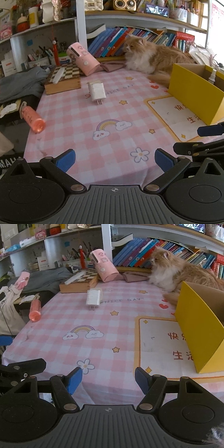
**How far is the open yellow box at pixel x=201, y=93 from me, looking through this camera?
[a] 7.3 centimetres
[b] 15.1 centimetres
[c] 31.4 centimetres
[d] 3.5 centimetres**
c

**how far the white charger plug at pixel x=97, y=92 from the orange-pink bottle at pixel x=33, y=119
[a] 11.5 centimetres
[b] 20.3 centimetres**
b

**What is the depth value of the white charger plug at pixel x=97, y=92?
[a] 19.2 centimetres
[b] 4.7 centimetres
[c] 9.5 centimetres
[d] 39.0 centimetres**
d

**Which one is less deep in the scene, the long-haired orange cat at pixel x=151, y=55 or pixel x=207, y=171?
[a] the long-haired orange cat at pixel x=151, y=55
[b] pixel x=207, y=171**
b

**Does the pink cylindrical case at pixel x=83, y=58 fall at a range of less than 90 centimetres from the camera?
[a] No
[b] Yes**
b

